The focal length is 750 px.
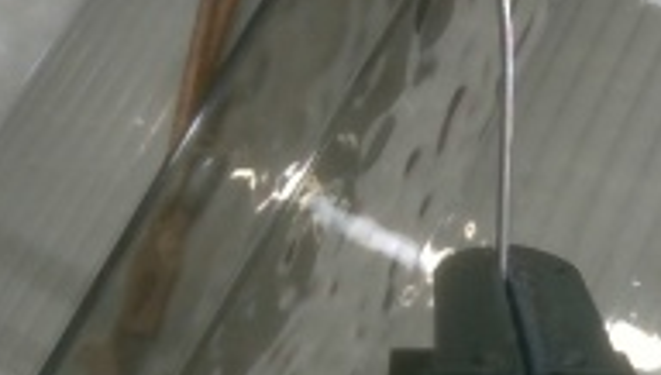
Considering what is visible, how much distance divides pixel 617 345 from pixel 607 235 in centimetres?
3.2

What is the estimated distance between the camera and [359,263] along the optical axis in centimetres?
19.3

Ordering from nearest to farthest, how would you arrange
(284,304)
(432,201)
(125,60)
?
1. (284,304)
2. (432,201)
3. (125,60)

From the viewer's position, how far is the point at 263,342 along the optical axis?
0.17 m

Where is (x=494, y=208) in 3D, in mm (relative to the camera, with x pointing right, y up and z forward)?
(49, -6, 219)

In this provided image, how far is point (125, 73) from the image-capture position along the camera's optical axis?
0.30m

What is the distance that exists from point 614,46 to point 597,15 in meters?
0.01

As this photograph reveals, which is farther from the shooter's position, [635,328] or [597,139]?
[597,139]

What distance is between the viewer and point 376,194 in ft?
0.62

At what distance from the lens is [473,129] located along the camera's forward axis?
0.738 ft

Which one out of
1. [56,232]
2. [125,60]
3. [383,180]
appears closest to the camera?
[383,180]

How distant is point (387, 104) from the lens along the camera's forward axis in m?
0.18

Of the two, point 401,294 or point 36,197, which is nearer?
point 401,294

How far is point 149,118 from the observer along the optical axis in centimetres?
28.5

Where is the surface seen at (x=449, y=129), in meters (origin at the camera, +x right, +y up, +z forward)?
(0.034, 0.016, 0.209)

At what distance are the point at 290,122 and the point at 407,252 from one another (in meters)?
0.05

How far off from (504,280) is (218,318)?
0.07m

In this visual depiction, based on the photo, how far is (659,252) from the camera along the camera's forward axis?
0.644 feet

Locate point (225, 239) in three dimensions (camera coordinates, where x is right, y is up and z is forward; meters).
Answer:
(-0.026, -0.013, 0.195)

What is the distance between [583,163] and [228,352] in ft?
0.39

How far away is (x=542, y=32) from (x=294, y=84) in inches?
3.54

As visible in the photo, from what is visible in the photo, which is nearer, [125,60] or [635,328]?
[635,328]

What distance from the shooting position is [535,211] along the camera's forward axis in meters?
0.21
